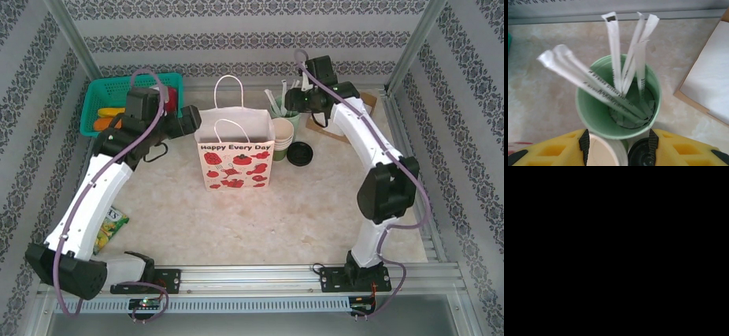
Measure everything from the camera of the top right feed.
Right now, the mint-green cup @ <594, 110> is 12.6 cm from the gripper tips.
